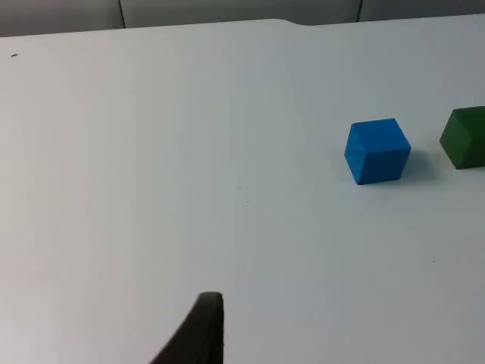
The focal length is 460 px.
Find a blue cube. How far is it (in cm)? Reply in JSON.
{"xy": [377, 151], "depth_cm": 49.1}
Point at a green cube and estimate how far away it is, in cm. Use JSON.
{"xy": [467, 136], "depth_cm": 51.4}
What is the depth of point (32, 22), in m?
0.776
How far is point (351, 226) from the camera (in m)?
0.489
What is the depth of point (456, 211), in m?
0.503
